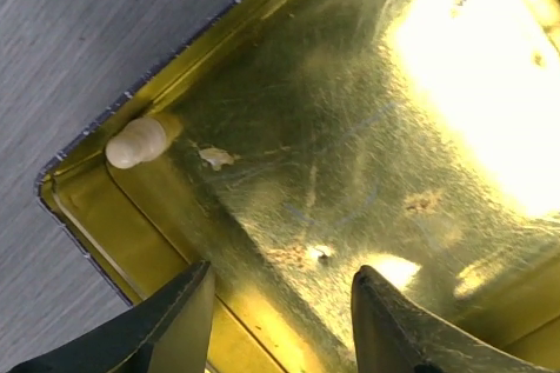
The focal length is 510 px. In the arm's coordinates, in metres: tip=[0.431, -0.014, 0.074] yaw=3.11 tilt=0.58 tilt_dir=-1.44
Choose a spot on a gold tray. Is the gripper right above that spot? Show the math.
Gold tray: at (432, 112)
Going straight down, the gripper lands at: (296, 214)
Offset right in the image ≈ 0.050 m
Offset up in the image ≈ 0.041 m
Image right, in the arm's axes = (cos(yaw), sin(yaw)) = (cos(3.11), sin(3.11)) = (-1.000, 0.032)
Image up, in the arm's axes = (-sin(yaw), cos(yaw)) = (-0.032, -1.000)
Move = offset right × image right + offset up × image up = 0.050 × (-1.000, 0.032) + 0.041 × (-0.032, -1.000) = (-0.051, -0.039) m
New position = tip + move = (0.431, -0.014) + (-0.051, -0.039) = (0.380, -0.053) m
Length of the move = √((-0.051)² + (-0.039)²) = 0.064 m
Lined up (within 0.02 m)? 0.064 ≥ 0.02, so no
